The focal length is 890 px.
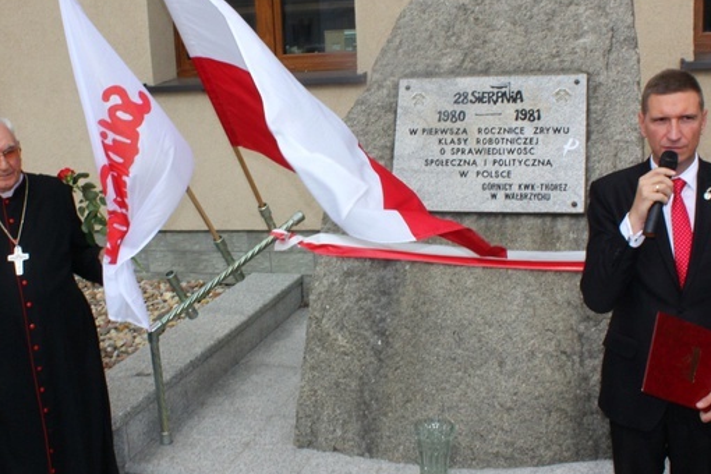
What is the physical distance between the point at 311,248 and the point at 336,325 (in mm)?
368

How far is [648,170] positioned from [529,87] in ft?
4.47

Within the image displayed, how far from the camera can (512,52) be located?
13.2ft

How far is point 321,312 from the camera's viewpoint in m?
4.08

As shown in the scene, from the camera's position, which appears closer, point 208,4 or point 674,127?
point 674,127

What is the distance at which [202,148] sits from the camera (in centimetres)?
740

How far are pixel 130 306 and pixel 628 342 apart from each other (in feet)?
6.05

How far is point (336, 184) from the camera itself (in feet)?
11.5

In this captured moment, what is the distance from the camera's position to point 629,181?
2675 mm

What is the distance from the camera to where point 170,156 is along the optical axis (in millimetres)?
3599

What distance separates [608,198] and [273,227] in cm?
182

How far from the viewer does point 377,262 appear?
159 inches

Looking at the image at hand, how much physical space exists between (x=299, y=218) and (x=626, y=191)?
1912 millimetres

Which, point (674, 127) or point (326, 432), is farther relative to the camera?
point (326, 432)

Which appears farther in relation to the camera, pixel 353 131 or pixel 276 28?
pixel 276 28

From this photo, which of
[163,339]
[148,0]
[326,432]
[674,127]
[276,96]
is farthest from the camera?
[148,0]

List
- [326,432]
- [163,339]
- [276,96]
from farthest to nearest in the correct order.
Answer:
1. [163,339]
2. [326,432]
3. [276,96]

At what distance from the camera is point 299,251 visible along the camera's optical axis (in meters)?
7.46

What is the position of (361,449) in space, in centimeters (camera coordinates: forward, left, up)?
(407, -3, -97)

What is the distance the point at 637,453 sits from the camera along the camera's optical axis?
2791 mm

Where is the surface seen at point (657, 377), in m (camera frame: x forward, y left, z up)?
(2.60, -0.86, -0.40)

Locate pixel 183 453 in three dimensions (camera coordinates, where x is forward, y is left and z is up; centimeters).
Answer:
(415, 81, -102)

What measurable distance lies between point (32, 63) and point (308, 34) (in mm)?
2448
